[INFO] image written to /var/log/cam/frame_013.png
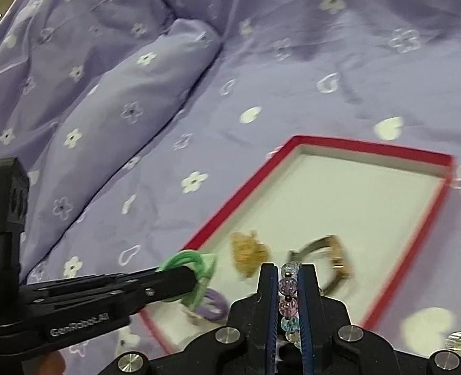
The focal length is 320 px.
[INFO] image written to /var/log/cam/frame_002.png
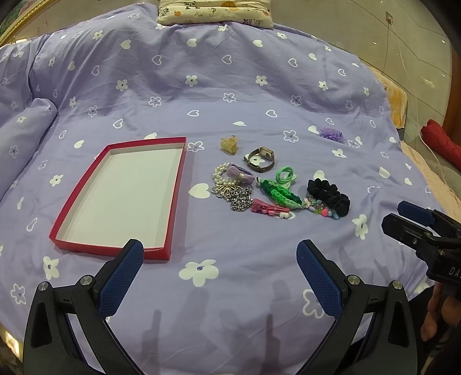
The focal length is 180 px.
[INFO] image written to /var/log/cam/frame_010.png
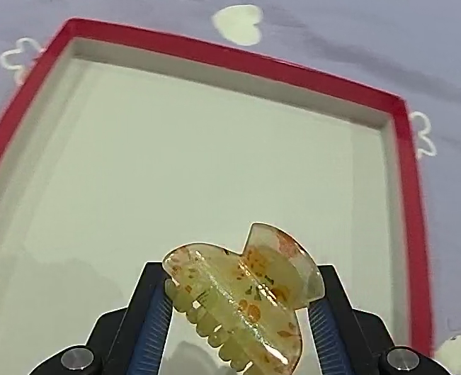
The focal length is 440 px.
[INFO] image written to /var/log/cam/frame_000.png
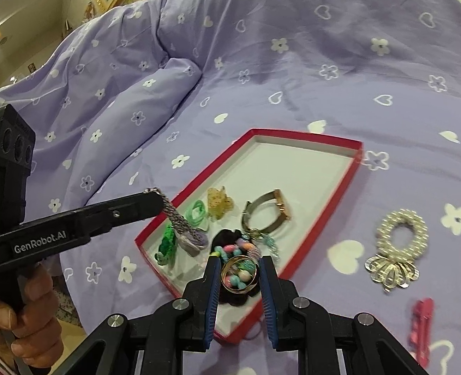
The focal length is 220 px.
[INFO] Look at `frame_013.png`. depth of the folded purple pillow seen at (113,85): 66 cm.
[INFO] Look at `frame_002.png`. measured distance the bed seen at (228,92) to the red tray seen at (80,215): 56 cm.
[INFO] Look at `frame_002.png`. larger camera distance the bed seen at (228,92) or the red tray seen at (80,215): The bed.
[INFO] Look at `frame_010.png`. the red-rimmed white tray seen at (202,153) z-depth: 23 cm.
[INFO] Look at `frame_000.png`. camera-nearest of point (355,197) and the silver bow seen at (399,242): The silver bow seen at (399,242).
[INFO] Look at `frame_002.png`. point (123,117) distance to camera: 47 cm.
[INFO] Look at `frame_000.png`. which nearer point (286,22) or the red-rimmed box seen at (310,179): The red-rimmed box seen at (310,179).
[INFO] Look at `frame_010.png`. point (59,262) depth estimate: 19 cm.
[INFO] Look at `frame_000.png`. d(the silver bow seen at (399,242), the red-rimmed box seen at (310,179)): 15 cm.
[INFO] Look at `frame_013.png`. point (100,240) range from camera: 49 cm.
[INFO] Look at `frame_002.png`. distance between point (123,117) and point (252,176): 45 cm.
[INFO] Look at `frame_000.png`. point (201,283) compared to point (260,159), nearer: Point (201,283).
